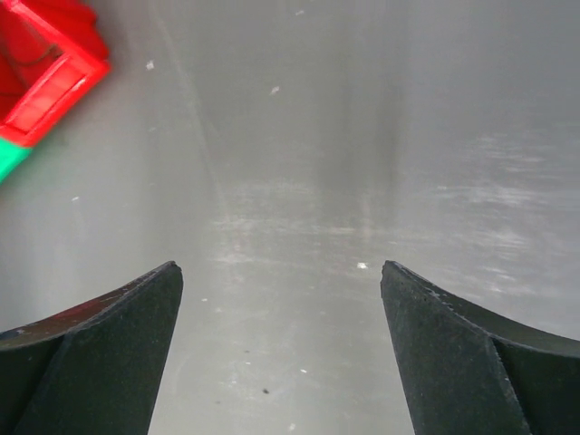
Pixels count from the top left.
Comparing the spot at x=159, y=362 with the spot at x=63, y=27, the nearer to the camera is the spot at x=159, y=362.
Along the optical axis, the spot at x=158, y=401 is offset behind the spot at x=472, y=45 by 6.9 inches.
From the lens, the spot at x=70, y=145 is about 13.5 inches away.
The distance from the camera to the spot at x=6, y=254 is 16.3 inches.
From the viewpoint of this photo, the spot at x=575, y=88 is 8.1 inches away.
